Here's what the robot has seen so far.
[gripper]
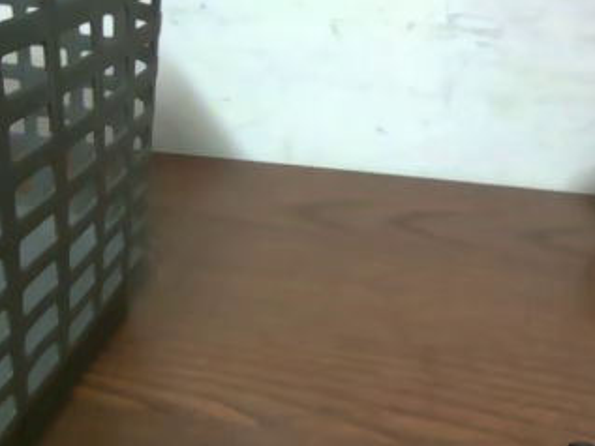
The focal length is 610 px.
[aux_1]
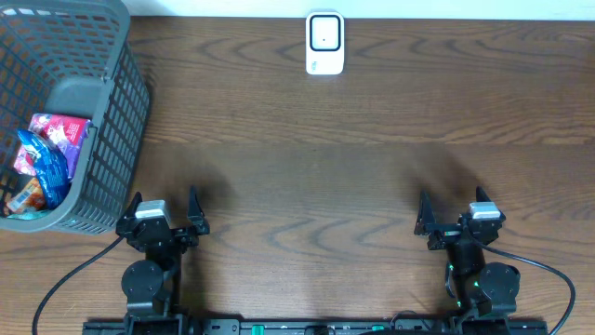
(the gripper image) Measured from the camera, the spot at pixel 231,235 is 19.3 inches away.
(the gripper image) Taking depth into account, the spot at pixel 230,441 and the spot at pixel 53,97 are 7.4 inches apart.
